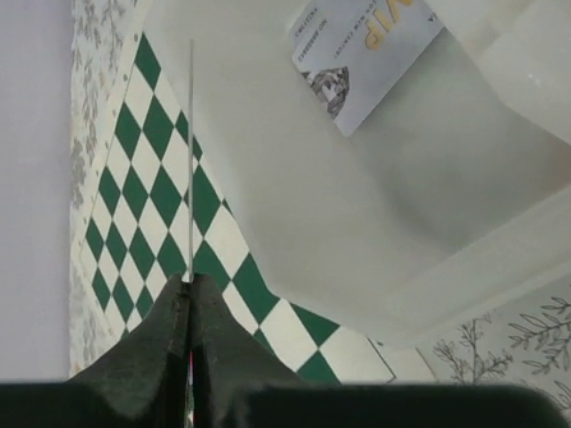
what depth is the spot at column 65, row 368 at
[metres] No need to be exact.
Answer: About 0.69 metres
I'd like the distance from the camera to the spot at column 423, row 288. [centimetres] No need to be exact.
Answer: About 20 centimetres
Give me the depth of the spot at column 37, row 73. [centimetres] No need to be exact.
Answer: About 51 centimetres
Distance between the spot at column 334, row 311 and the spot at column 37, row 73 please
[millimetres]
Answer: About 427 millimetres
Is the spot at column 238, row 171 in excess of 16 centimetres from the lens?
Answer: Yes
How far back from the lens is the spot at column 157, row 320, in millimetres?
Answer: About 108 millimetres
